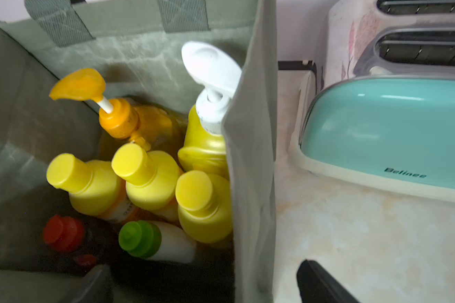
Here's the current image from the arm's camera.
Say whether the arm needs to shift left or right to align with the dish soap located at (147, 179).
left
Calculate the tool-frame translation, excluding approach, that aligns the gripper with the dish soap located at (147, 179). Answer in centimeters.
It's 5.2 centimeters to the left and 2.8 centimeters down in the gripper's frame.
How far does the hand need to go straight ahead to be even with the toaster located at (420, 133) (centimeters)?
15.3 centimeters or so.
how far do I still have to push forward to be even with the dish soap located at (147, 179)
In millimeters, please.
107 millimeters along the approach axis.
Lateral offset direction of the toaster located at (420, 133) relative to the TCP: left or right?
Pretty sure it's right.
